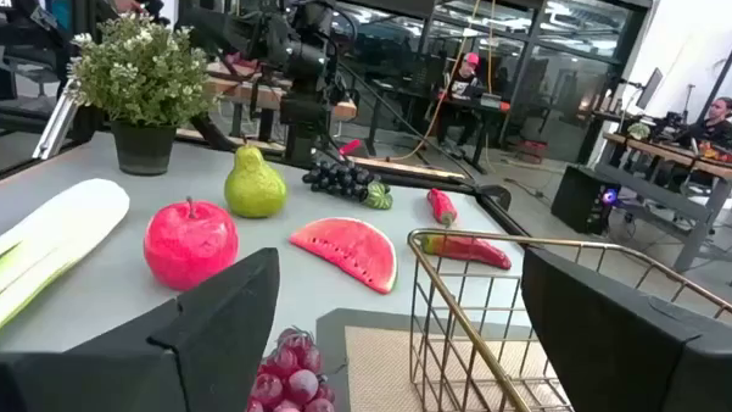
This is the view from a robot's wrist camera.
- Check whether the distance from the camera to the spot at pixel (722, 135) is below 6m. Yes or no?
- yes
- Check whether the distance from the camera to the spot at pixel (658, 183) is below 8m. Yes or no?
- yes
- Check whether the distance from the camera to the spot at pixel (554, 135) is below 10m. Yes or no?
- yes
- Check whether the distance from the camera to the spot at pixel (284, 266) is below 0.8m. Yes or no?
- yes
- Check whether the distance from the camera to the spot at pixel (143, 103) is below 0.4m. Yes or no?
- no
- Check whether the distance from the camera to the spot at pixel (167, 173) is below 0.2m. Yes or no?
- no
